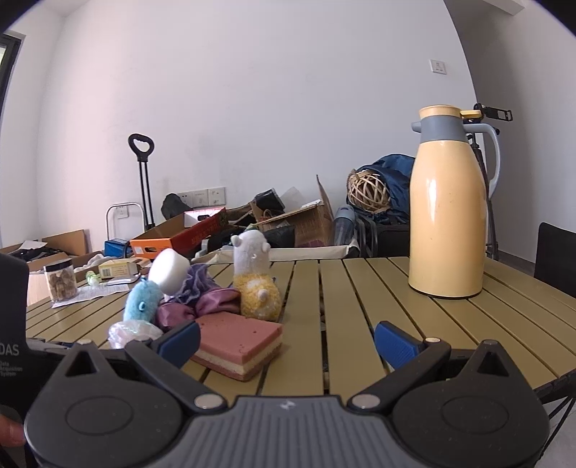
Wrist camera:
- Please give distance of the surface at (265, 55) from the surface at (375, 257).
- Approximately 1.179 metres.
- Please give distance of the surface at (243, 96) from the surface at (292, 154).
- Approximately 0.405 metres.
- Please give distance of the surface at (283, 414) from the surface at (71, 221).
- Approximately 1.970 metres.
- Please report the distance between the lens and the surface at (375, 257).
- Approximately 0.683 metres.
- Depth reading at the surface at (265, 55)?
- Approximately 1.086 metres.
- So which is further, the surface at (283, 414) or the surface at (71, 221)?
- The surface at (71, 221).
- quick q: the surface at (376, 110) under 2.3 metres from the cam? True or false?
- True.
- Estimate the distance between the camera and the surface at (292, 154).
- Approximately 1.199 metres.
